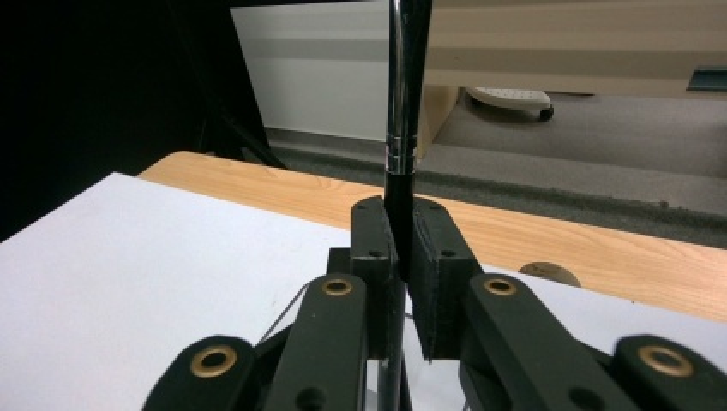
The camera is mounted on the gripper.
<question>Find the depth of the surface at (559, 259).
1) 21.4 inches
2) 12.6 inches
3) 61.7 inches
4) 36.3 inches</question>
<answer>2</answer>
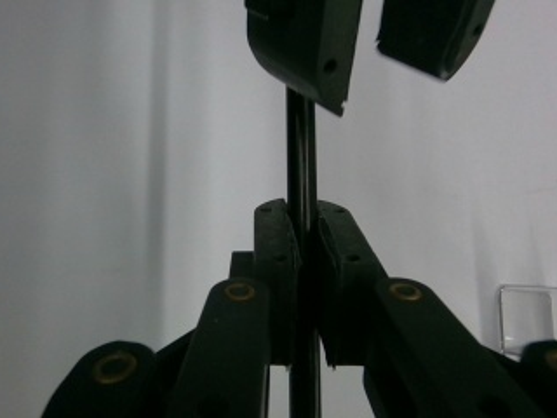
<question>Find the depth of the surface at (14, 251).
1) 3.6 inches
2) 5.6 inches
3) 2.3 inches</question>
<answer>2</answer>
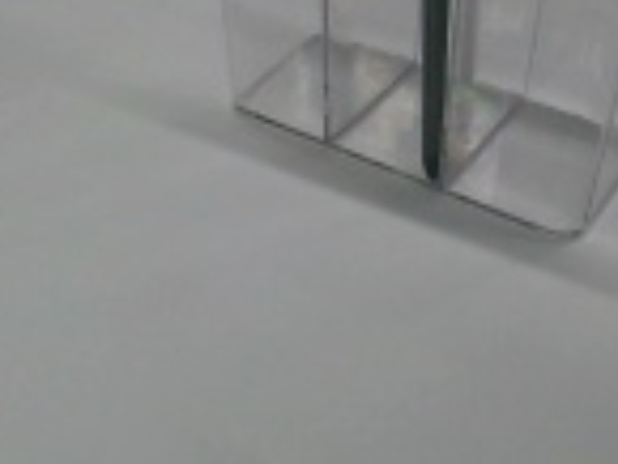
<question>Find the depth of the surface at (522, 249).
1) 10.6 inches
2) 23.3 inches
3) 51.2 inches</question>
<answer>1</answer>
